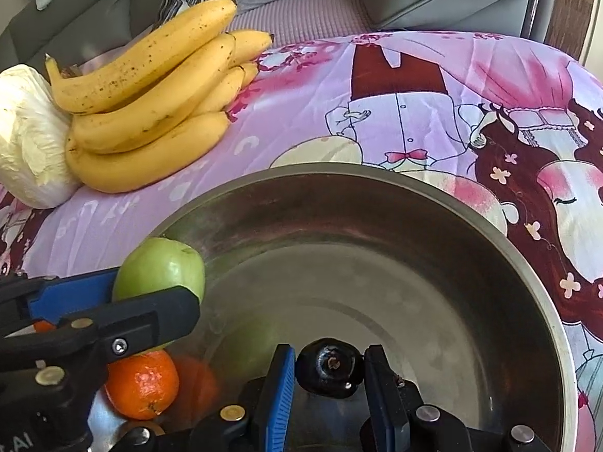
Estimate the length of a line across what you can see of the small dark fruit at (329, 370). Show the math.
Real size ≈ 2.2 cm
Endpoints: (323, 395), (337, 339)
Apparent size = √((337 - 323)² + (395 - 339)²) = 58 px
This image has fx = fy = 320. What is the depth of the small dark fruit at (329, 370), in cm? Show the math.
Depth = focal length × real size / apparent size = 320 × 2.2 / 58 = 12.1 cm
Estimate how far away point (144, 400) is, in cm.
12.2
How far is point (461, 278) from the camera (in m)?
0.135
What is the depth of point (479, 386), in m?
0.122
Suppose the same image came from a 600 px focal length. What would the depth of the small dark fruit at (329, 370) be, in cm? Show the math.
Depth = focal length × real size / apparent size = 600 × 2.2 / 58 = 22.8 cm
